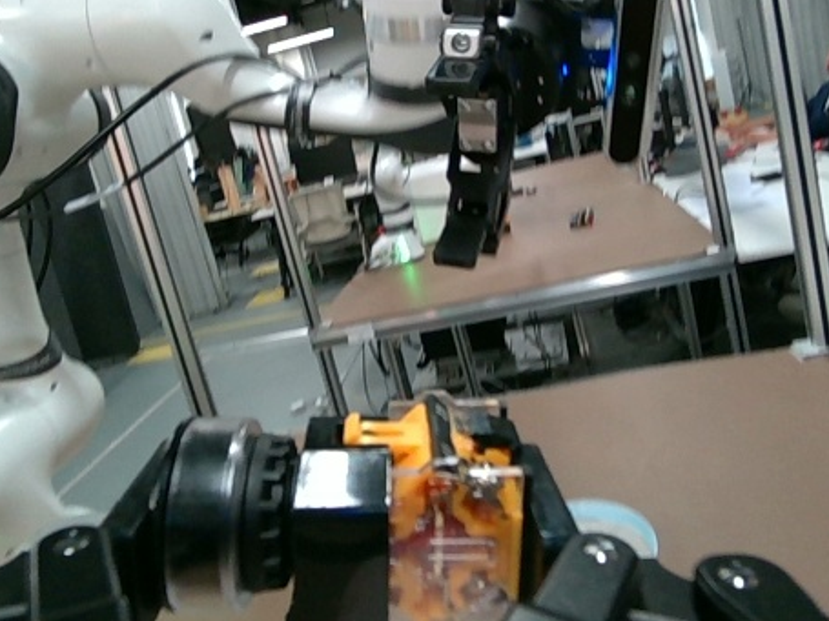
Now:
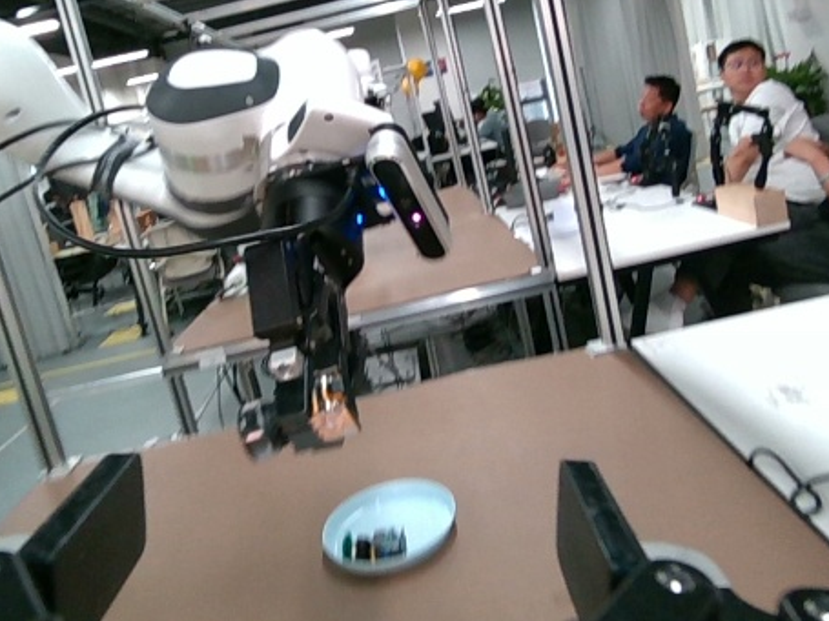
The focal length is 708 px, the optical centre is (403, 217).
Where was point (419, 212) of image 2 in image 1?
moved
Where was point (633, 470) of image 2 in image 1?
out of view
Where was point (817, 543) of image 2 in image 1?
out of view
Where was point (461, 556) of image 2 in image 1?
hidden
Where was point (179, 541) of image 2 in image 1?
hidden
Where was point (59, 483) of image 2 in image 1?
hidden
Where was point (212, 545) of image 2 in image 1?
hidden
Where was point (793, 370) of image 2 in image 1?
out of view
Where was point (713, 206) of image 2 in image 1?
out of view
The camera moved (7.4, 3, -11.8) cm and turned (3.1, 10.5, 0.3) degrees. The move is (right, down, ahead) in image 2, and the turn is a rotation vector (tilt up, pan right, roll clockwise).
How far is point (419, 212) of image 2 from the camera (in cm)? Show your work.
Match in image 1: it moved, so can't triangulate
Depth by eye ≈ 52.5 cm
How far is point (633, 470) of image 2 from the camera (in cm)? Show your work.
Match in image 1: out of view, so can't triangulate
Depth by eye ≈ 96.6 cm
